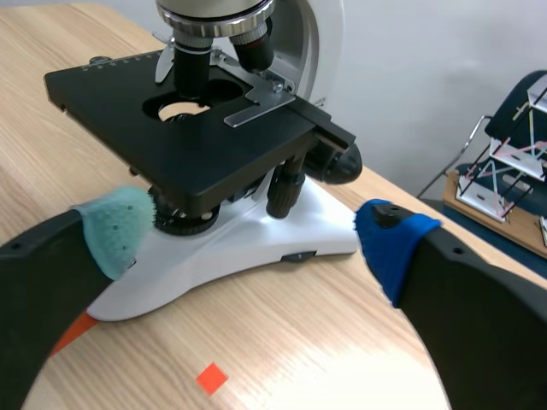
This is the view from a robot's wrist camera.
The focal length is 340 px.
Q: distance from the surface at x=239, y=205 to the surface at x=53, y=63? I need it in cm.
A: About 46.4 cm.
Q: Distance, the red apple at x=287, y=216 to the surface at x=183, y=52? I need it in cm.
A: Red apple not found.
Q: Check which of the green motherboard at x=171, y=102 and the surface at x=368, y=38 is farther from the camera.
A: No green motherboard in this image.
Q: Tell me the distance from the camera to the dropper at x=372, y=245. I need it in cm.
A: Not in this picture.
